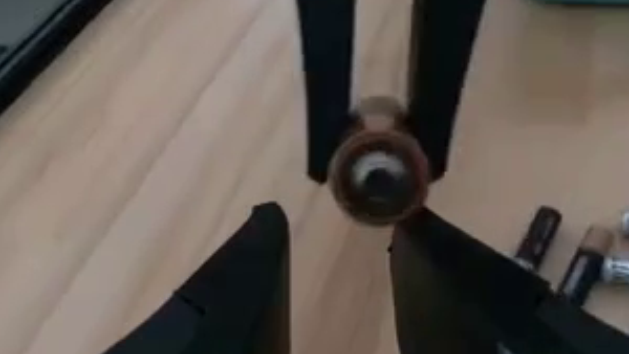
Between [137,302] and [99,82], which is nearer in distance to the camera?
[137,302]

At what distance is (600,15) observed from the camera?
15.16 inches

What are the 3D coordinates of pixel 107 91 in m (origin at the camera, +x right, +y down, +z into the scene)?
(-0.131, -0.054, 0.418)

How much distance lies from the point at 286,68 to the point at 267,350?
0.336 meters

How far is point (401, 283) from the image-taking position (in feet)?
0.321

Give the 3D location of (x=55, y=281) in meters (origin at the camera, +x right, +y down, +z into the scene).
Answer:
(-0.121, 0.049, 0.314)

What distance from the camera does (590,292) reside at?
267 millimetres

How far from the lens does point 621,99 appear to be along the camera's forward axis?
337 millimetres

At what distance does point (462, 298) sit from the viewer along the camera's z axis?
7.5 centimetres

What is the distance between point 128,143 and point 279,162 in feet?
0.307

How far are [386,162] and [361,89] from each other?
0.930 feet

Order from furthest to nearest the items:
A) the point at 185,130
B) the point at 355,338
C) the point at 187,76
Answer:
the point at 187,76
the point at 185,130
the point at 355,338

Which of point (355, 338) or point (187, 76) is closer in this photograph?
point (355, 338)

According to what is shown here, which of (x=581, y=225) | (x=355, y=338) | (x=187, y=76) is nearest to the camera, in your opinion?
(x=355, y=338)

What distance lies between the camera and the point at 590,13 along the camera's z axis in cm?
38.8

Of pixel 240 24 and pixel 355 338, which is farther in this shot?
pixel 240 24

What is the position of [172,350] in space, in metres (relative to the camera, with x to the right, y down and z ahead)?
(-0.013, 0.016, 0.063)

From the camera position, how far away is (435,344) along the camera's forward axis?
85 millimetres

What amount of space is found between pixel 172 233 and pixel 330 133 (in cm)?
22.2

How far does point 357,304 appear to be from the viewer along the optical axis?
0.916ft

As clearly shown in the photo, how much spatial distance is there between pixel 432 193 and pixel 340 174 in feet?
0.725

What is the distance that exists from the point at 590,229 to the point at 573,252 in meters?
0.011

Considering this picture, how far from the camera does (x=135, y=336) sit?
6.6 cm
